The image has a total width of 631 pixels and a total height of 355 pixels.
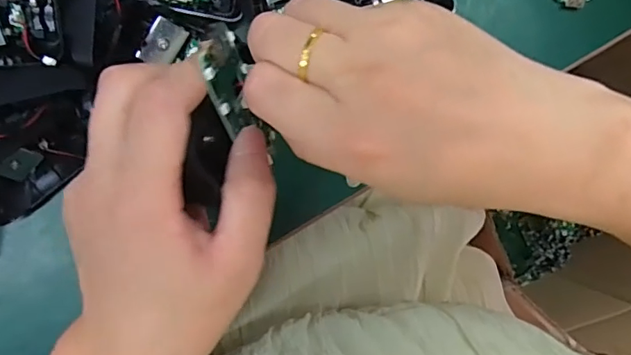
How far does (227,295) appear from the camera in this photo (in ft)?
0.610

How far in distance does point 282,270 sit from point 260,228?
154 mm

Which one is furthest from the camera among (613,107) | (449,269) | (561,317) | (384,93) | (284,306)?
(561,317)

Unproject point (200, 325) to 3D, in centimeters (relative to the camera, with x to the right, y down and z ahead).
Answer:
(-4.2, 5.3, 18.5)

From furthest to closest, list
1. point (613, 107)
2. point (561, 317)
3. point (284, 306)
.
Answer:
point (561, 317) > point (284, 306) > point (613, 107)

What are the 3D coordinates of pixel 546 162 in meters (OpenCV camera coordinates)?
(0.077, -0.005, 0.170)

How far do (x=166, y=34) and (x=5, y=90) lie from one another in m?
0.088

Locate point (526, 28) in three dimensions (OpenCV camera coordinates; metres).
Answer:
(0.146, -0.104, 0.349)

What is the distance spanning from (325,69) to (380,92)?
1.9cm

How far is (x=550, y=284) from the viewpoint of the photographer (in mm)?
907

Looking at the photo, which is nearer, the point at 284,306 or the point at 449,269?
the point at 284,306

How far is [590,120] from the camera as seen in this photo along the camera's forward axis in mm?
171

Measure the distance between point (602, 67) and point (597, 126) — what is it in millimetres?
801

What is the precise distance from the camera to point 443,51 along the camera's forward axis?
0.517 feet

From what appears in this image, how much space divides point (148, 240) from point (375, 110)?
8.7 cm

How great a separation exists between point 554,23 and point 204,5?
23.9cm

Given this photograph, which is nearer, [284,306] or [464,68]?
[464,68]

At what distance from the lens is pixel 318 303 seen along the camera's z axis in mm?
320

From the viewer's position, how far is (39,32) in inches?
10.59

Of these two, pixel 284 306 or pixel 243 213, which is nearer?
pixel 243 213

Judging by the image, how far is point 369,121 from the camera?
15.2 cm

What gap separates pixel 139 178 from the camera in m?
0.166

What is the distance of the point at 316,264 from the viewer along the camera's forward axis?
1.114ft
